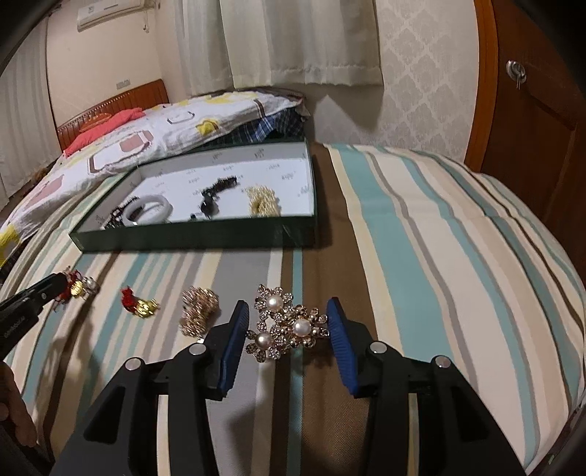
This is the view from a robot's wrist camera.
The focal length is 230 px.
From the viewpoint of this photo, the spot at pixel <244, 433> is 9 centimetres away.
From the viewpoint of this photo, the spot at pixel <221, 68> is 96 centimetres away.
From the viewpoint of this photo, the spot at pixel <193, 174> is 34 centimetres away.
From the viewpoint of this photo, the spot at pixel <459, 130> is 47 centimetres away.
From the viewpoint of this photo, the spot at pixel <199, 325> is 14 centimetres away.
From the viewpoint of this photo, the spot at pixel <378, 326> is 14 centimetres away.
